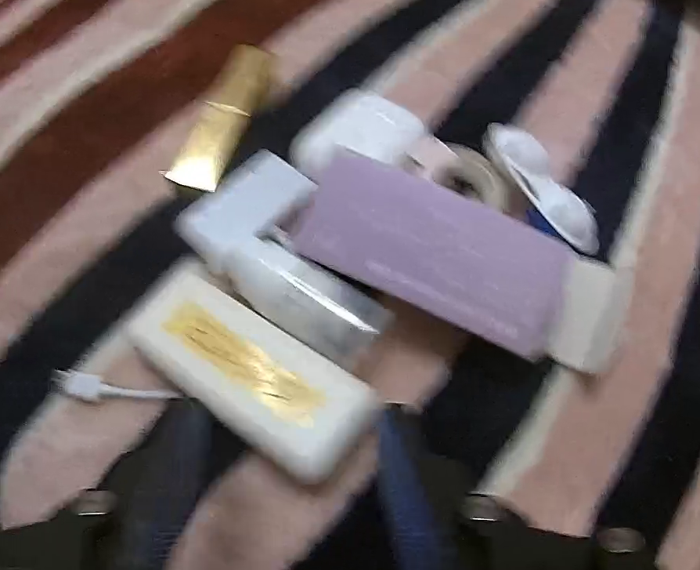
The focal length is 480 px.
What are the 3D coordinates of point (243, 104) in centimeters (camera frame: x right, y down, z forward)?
(-4.6, -8.0, 20.0)

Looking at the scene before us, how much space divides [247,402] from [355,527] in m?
0.05

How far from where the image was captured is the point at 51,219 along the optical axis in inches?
7.40

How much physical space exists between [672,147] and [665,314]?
0.337 feet

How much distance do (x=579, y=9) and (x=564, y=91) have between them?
110mm

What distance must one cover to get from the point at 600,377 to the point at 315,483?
0.10m

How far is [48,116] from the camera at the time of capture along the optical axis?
0.22m

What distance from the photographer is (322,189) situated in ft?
0.50

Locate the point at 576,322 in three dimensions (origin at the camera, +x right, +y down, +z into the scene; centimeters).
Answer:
(7.7, 1.2, 15.0)

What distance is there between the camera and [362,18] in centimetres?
25.1

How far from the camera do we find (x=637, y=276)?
17.3 centimetres

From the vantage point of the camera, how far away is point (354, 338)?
0.488 feet

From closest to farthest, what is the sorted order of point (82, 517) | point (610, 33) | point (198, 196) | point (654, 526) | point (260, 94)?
point (82, 517)
point (654, 526)
point (198, 196)
point (260, 94)
point (610, 33)

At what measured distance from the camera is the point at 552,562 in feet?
0.23

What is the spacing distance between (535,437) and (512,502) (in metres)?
0.02

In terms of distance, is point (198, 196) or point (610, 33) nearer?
point (198, 196)

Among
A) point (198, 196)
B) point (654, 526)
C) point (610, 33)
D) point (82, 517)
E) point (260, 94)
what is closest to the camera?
point (82, 517)

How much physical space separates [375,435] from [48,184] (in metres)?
0.19

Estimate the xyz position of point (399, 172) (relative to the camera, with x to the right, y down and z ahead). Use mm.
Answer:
(16, -35, 150)

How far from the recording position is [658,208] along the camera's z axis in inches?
7.41

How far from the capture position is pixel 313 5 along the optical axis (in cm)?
25.9

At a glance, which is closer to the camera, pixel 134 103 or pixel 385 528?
pixel 385 528
